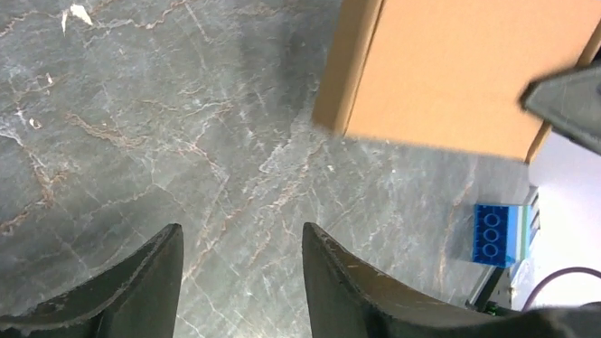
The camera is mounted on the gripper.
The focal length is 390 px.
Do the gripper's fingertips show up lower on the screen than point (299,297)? no
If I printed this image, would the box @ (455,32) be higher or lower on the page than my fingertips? higher
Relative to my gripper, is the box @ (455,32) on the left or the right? right
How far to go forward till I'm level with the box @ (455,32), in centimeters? 8
